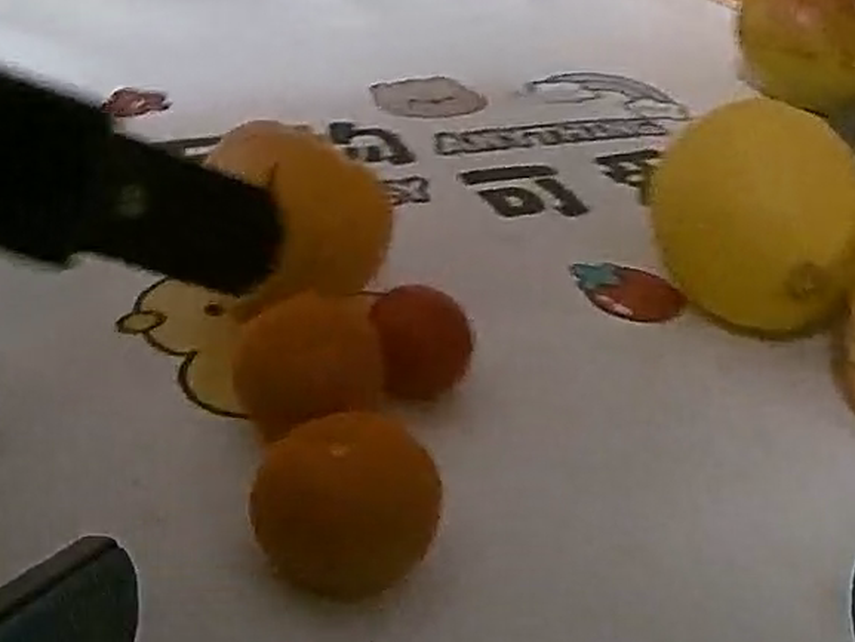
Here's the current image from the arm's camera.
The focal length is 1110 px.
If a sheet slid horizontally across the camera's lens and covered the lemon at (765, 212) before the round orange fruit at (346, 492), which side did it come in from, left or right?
right
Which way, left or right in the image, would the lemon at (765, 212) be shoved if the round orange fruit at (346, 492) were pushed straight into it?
right
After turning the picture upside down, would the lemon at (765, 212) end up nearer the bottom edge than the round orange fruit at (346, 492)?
yes
